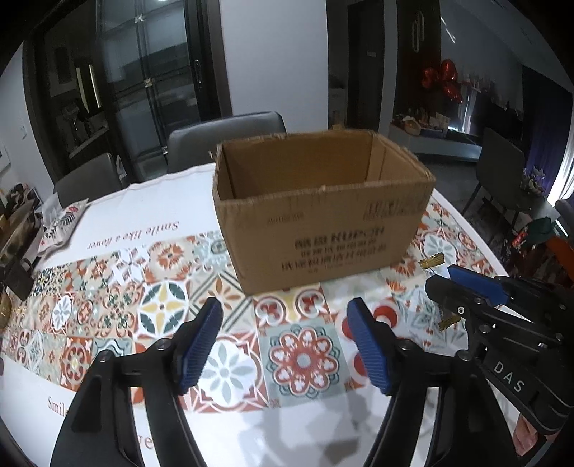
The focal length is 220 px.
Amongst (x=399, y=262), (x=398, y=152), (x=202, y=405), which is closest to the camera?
(x=202, y=405)

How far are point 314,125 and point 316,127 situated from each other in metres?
0.026

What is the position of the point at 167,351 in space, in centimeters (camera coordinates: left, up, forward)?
(4.6, -4.2, 7.0)

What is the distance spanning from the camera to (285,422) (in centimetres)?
17.1

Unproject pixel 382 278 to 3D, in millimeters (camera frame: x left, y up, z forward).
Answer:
(-138, -48, 287)

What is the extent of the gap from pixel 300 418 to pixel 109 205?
26.76 inches

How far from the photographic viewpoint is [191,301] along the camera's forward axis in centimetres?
27.8

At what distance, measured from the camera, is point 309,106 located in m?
1.154

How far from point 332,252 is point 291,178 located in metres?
0.142

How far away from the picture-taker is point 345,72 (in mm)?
2522

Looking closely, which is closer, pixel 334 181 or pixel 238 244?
pixel 238 244

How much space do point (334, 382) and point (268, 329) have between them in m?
0.099

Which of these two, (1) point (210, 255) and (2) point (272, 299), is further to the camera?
(1) point (210, 255)

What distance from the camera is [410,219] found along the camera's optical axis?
22.4cm

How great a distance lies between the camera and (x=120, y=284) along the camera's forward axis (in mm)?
299

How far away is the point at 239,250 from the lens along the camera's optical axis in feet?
0.687

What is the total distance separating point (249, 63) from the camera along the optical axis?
90.0cm
